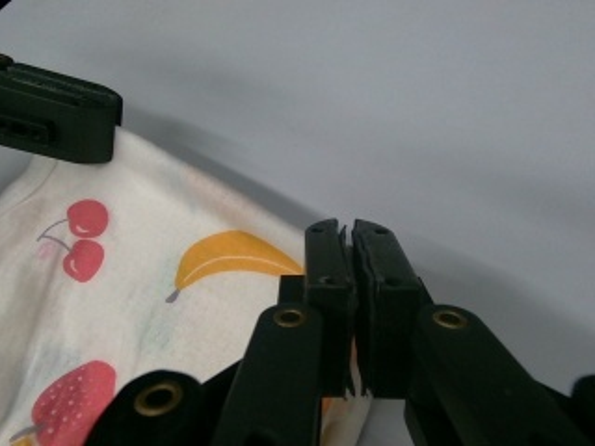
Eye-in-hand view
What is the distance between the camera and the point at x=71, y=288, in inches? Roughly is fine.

Its depth is about 6in.

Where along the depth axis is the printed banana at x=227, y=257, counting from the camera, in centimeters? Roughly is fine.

I'd estimate 13cm.

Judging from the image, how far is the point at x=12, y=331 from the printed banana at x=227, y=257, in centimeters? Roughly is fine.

Straight line: 10cm.

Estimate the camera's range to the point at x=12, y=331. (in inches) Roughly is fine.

Estimated at 6in.

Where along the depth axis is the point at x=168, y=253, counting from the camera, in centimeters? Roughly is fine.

Its depth is about 15cm.

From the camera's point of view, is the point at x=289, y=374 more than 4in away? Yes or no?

no

